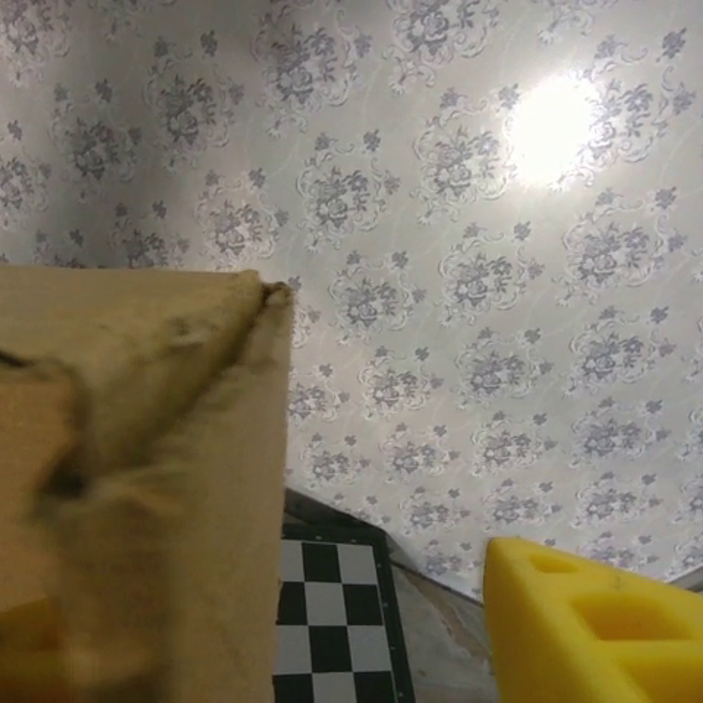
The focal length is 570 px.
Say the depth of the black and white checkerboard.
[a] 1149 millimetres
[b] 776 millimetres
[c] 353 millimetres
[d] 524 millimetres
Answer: [d] 524 millimetres
